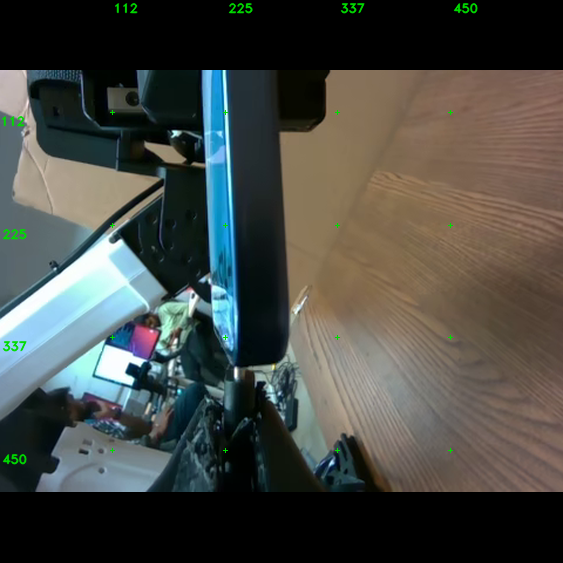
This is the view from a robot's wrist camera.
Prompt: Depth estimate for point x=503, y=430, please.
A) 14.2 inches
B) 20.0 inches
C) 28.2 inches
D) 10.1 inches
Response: A

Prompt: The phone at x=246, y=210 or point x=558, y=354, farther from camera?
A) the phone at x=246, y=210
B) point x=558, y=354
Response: B

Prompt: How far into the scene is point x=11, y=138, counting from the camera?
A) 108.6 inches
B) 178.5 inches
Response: A

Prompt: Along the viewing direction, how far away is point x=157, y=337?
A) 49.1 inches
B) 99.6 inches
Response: B

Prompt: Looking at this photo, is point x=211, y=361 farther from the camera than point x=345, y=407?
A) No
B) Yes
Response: B

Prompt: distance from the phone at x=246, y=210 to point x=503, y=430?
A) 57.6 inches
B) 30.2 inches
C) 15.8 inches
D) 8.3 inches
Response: C

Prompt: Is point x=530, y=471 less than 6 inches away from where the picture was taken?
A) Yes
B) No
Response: B

